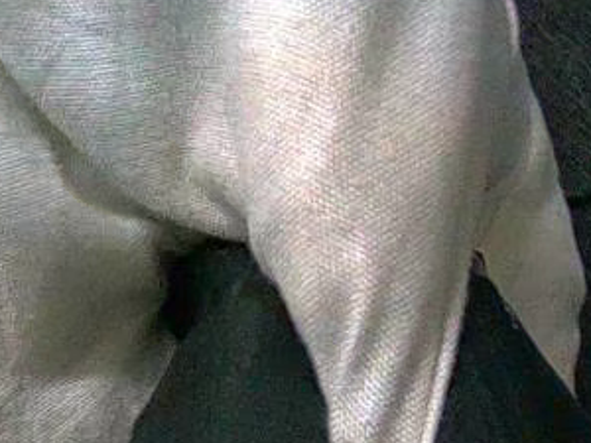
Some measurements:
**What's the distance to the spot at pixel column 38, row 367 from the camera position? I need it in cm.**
7.7 cm

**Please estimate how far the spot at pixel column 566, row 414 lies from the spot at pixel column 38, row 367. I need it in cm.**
4.8 cm

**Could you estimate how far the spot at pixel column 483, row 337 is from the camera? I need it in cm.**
6.3 cm

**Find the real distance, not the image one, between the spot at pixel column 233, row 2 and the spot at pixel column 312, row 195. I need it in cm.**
1.9 cm

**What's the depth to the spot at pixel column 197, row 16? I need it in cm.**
7.0 cm

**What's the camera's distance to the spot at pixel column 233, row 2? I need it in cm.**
6.8 cm

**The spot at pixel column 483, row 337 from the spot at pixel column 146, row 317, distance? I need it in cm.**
3.4 cm

